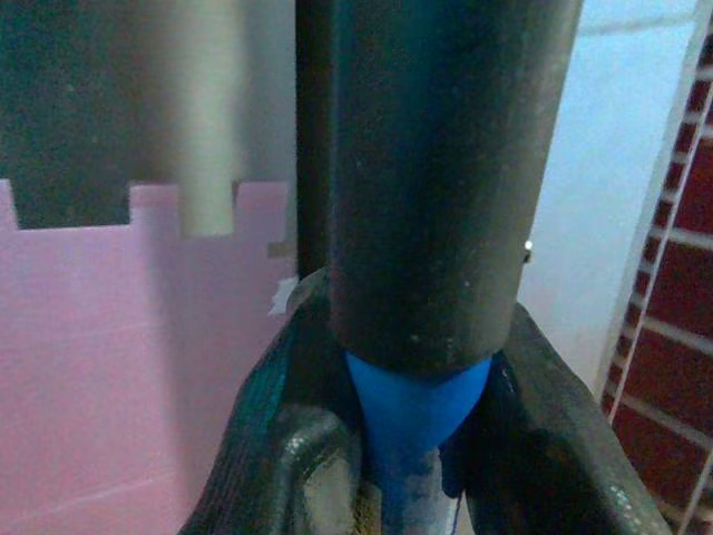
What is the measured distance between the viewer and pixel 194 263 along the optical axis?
378 mm

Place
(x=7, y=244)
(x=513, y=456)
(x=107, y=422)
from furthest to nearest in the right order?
(x=107, y=422) → (x=7, y=244) → (x=513, y=456)

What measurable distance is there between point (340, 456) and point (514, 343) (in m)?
0.030

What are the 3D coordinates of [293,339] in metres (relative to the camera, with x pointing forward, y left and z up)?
(0.065, 0.010, -0.011)

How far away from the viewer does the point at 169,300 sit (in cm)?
37.6

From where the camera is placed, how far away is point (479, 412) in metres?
0.066

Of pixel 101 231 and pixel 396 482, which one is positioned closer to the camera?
pixel 396 482

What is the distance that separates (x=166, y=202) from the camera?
1.161 feet

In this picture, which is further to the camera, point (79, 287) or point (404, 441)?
point (79, 287)

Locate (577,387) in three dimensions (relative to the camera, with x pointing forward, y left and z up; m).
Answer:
(0.063, -0.030, -0.018)

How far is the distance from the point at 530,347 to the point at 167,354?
0.381 meters

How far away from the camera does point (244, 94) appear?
0.363 meters

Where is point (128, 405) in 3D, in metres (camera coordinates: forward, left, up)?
(0.385, 0.198, -0.123)

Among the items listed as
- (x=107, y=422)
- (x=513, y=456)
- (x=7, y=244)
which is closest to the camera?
(x=513, y=456)

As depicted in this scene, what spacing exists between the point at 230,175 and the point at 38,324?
0.181 m

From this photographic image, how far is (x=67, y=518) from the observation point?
389 millimetres

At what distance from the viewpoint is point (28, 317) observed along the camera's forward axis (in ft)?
1.079

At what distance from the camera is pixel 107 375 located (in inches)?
14.51

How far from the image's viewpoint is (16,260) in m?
0.316

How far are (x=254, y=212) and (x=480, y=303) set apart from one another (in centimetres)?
35.7

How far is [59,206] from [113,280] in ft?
0.213

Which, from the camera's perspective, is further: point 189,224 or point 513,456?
point 189,224

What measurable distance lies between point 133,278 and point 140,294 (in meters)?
0.015
